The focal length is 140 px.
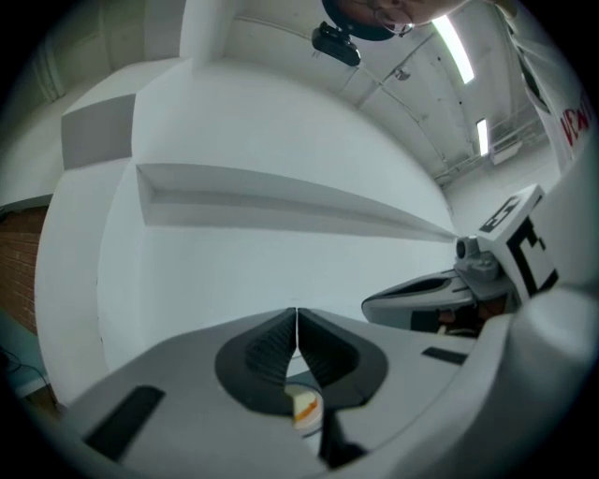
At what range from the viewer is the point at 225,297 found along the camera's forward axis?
17.04 inches

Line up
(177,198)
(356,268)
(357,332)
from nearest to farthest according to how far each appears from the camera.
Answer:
(357,332) → (177,198) → (356,268)

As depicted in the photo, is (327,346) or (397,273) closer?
(327,346)

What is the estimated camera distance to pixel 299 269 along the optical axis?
1.896 ft

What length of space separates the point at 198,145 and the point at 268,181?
27.9 centimetres

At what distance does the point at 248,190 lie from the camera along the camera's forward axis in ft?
1.759

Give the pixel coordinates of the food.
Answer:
[304, 405]

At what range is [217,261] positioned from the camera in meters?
0.454

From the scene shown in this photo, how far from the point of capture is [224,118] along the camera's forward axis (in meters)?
0.436

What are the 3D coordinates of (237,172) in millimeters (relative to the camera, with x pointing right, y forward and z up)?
(-210, 427, 229)

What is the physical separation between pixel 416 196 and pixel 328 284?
4.054 ft

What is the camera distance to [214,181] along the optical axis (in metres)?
0.451

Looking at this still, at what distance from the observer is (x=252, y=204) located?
56.5cm

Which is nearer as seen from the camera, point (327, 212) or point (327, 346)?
point (327, 346)

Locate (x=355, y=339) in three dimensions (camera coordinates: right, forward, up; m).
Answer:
(0.028, 0.061, -0.050)

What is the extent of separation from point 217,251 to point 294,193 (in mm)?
383

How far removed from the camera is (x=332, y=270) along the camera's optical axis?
64.5 cm

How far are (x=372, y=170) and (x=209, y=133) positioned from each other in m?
0.884
